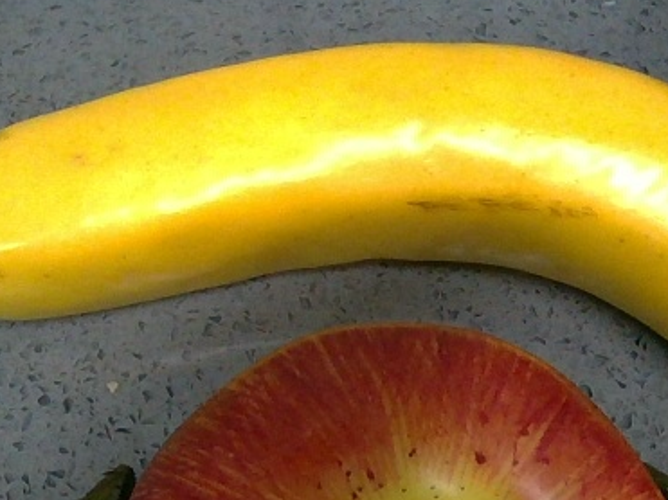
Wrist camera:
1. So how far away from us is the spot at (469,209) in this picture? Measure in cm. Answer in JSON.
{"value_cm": 13.0}
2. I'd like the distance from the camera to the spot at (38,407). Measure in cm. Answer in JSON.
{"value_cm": 14.1}
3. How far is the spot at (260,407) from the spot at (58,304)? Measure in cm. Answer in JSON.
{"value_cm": 7.8}
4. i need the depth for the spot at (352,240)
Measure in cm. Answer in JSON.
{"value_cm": 13.7}
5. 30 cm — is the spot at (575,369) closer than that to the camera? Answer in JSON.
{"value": true}
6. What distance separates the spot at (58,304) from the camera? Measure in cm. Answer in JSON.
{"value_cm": 13.6}
